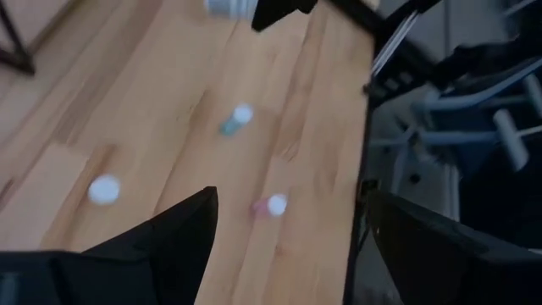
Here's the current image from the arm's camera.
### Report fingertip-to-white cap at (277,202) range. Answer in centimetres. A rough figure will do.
26

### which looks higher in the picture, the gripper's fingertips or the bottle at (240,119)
the bottle at (240,119)

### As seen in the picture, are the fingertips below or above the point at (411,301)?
above

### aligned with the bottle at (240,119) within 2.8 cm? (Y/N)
N

